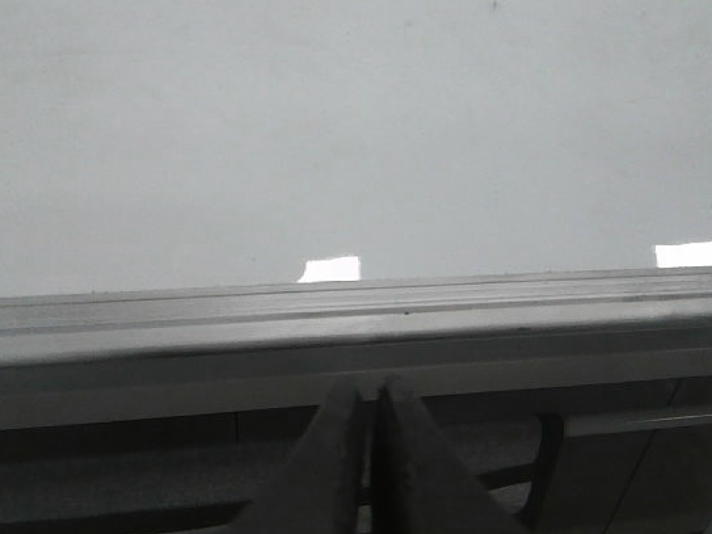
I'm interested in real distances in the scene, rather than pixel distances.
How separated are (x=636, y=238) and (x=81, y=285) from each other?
0.18 meters

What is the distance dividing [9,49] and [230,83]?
0.06 m

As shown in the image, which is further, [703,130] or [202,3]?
[703,130]

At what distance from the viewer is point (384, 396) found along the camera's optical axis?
105 millimetres

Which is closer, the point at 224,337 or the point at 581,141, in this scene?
the point at 224,337

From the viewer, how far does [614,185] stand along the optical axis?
220mm

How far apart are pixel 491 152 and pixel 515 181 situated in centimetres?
1.3

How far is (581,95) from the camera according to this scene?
0.22 m

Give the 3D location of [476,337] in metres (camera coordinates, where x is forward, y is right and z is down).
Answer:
(0.207, 0.039, 0.023)

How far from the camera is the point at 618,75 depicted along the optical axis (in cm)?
22.0

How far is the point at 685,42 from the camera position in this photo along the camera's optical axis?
22.4cm

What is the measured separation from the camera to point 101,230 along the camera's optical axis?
194mm

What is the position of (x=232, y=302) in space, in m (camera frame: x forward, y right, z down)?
(0.196, -0.037, 0.011)

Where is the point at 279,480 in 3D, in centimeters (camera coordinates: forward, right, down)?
(8.0, -0.9, 2.6)

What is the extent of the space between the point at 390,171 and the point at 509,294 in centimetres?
5.7

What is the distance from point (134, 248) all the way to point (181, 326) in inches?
1.14

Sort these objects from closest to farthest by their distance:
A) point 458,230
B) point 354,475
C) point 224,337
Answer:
1. point 354,475
2. point 224,337
3. point 458,230

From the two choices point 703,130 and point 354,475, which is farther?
point 703,130

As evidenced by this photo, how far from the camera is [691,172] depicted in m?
0.22

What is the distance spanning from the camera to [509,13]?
0.700 feet

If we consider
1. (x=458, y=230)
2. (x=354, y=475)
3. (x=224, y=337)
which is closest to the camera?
(x=354, y=475)

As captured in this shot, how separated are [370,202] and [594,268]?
80mm

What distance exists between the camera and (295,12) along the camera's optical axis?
7.96 inches
